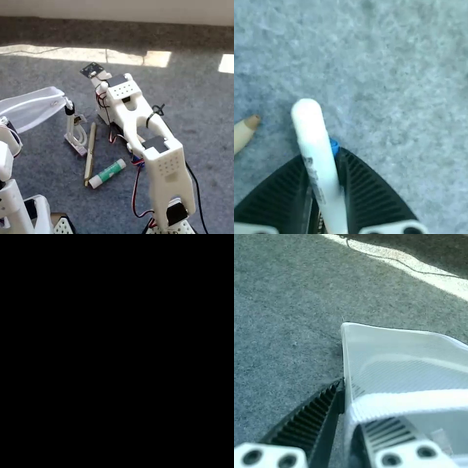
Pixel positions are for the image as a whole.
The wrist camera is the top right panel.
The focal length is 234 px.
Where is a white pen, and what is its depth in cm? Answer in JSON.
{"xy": [313, 143], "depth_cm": 9.8}
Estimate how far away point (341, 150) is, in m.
0.12
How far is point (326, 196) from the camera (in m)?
0.11
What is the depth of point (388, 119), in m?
0.11
